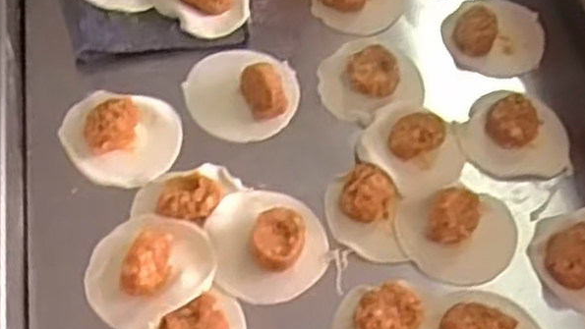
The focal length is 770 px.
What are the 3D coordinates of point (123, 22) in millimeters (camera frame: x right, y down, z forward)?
(-131, -111, 596)

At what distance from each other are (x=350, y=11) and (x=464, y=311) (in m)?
0.27

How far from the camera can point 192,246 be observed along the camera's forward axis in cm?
50.8

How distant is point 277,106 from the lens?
0.57 meters

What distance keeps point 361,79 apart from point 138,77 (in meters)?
0.17

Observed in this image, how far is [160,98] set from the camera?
0.58 m

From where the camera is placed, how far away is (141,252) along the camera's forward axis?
0.48m

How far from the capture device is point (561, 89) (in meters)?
0.68

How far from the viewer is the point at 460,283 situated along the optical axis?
52.5cm

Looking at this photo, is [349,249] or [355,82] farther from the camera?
[355,82]

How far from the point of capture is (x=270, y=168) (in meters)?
0.56

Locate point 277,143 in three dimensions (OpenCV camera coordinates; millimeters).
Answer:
(-11, -15, 577)

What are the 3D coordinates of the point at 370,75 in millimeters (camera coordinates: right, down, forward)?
(58, -67, 586)

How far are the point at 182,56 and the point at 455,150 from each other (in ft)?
0.72

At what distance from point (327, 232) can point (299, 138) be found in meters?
0.08

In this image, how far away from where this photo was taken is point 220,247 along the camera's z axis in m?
0.51

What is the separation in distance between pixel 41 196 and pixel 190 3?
7.41 inches

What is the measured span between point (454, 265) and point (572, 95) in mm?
227

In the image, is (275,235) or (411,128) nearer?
(275,235)

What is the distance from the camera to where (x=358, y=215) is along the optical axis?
0.53 metres
